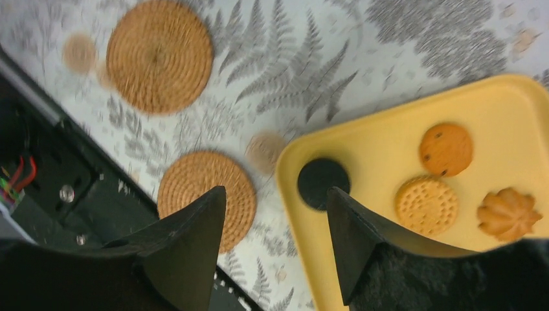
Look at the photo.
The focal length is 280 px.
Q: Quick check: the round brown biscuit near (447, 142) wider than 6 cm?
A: No
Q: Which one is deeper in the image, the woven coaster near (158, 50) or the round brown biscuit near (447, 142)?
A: woven coaster
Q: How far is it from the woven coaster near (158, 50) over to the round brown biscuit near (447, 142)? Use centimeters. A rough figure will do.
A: 27
